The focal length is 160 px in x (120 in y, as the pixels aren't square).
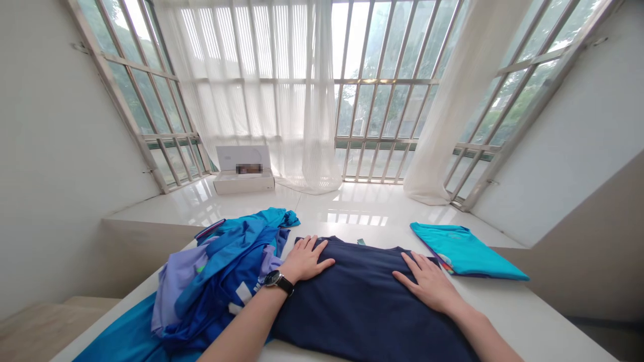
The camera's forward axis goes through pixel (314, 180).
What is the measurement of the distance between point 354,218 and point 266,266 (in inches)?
47.26

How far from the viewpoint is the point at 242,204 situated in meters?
1.452

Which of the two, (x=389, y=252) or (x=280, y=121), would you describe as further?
(x=280, y=121)

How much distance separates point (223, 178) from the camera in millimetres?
1068

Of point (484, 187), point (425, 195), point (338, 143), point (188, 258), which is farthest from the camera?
point (338, 143)

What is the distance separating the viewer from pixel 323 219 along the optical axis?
1466mm

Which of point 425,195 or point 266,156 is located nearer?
point 425,195

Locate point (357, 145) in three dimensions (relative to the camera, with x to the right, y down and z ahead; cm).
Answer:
(30.4, -32.3, 109.0)

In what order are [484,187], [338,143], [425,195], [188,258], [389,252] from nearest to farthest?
[188,258]
[389,252]
[484,187]
[425,195]
[338,143]

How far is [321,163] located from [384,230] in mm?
700

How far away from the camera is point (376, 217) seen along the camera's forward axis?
1.421 meters

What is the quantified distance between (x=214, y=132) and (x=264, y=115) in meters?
0.405

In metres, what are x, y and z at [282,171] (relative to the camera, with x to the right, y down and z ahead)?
(-0.243, -0.087, 1.209)

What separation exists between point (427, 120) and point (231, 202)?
1.686m

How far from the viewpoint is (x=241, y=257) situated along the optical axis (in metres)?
0.352

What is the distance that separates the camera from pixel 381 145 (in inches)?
42.44

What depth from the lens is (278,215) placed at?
56.3 centimetres

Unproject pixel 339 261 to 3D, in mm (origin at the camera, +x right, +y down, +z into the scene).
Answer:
(70, 293, 425)

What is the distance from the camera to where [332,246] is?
0.485m

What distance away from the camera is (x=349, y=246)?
48.6 cm

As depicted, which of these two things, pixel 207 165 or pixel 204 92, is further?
pixel 207 165

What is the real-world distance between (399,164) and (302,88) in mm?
906

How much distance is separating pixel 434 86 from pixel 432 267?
112.7 centimetres
